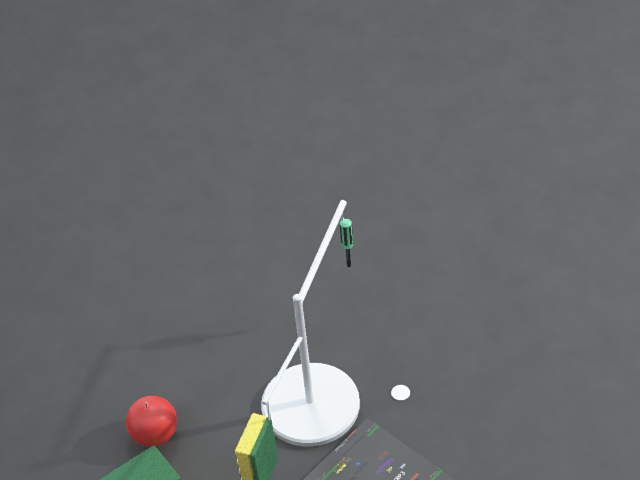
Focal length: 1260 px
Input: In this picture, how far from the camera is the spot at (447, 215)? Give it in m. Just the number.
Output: 1.89
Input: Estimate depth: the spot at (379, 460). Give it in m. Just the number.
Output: 1.58
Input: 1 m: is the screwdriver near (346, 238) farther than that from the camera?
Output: Yes
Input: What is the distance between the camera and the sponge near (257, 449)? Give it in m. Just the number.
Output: 1.47
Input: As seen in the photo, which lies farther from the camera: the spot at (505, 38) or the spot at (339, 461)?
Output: spot at (505, 38)
